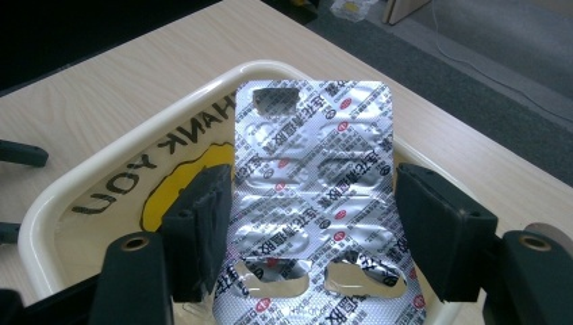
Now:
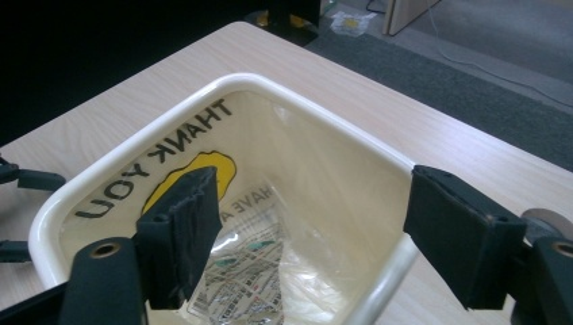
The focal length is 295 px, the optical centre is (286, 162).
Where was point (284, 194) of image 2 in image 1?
hidden
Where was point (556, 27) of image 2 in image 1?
[549, 34]
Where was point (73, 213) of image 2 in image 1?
[71, 208]
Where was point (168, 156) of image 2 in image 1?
[178, 147]
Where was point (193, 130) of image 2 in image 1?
[209, 119]
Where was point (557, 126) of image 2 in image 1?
[539, 132]
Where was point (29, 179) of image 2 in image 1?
[6, 151]
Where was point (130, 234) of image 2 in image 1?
[130, 230]
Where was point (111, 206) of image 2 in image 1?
[112, 201]
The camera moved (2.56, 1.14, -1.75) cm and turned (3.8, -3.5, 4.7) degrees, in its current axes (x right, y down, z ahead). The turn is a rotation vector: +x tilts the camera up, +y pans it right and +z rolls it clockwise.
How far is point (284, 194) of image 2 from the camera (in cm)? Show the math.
Same point in image 1: hidden, so can't triangulate
Depth ≈ 28.0 cm
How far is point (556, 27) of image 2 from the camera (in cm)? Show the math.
Same point in image 1: (549, 34)
Lens distortion: small
Without the rotation = (549, 34) rotated by (-3.8, 3.5, -4.7) degrees = (563, 28)
Disparity in x = 563 − 556 = 7 px, too small to triangulate
Depth ≈ 146.4 cm
